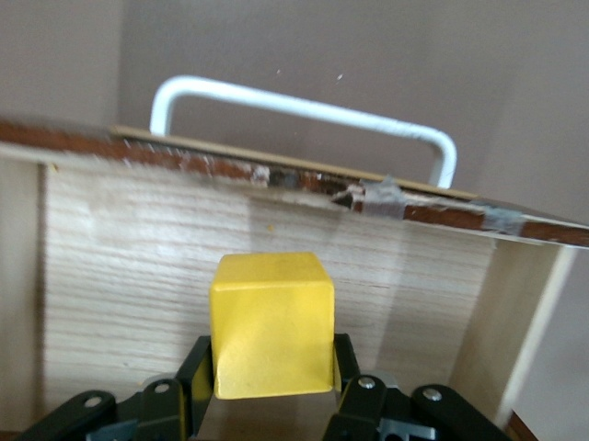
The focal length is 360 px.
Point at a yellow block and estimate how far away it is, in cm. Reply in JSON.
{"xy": [272, 338], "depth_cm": 14.0}
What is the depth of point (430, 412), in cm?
9.9
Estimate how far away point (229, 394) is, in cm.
14.1
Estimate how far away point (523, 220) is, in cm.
16.8
